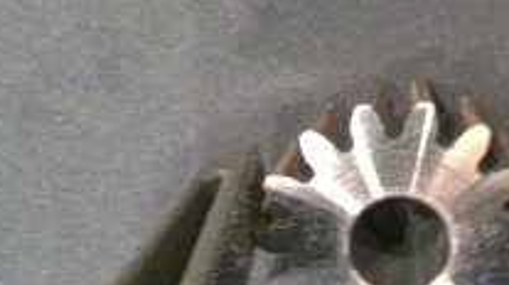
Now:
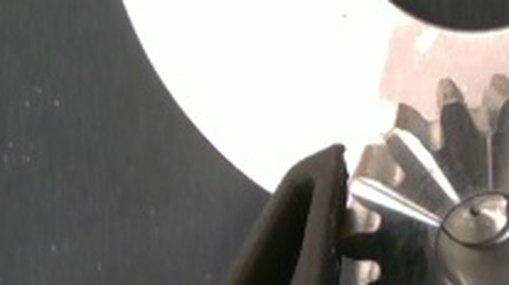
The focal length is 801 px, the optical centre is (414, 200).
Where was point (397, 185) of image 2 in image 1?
moved
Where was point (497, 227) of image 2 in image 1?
moved
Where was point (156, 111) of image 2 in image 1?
out of view
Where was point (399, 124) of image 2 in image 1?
moved
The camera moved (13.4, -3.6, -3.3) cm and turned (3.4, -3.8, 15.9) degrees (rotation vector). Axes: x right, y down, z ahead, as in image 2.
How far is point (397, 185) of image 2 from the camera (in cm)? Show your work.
Same point in image 1: it moved, so can't triangulate
Depth by eye ≈ 10.9 cm
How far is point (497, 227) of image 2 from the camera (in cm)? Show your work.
Same point in image 1: it moved, so can't triangulate
Depth by eye ≈ 10.9 cm
